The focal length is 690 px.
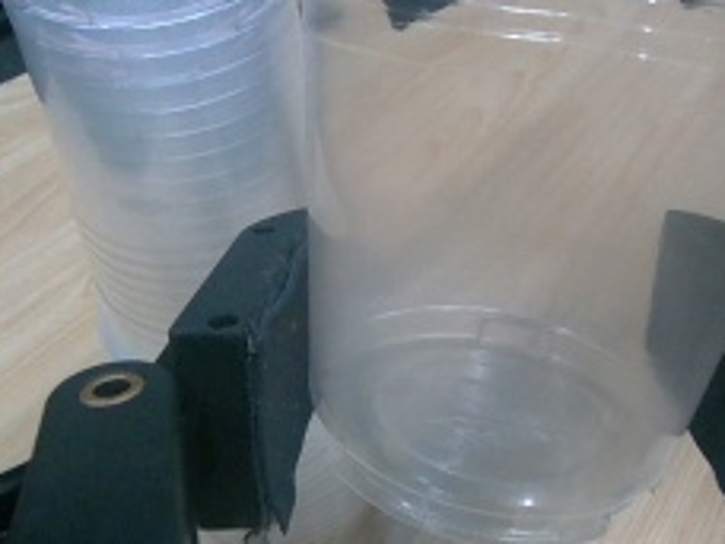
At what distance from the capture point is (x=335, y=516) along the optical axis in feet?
0.753

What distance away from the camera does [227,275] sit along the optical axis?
90 mm

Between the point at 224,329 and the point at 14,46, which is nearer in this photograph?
the point at 224,329

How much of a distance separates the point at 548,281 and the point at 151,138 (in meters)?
0.084

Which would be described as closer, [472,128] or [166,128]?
[472,128]

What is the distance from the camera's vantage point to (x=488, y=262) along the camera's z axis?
0.247ft

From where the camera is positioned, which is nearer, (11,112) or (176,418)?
(176,418)

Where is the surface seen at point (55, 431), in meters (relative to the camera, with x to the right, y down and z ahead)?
(-0.028, 0.015, 0.068)

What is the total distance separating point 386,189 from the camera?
75mm

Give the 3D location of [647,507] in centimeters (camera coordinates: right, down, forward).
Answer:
(9.9, 8.2, 23.4)

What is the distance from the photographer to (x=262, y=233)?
0.334 feet

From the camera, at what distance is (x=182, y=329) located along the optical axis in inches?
3.11

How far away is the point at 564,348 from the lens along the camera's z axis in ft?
0.256

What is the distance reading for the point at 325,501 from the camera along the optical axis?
21.9cm

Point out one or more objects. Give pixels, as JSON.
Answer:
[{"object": "clear plastic cup", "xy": [516, 208]}]

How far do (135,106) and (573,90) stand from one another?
0.087m
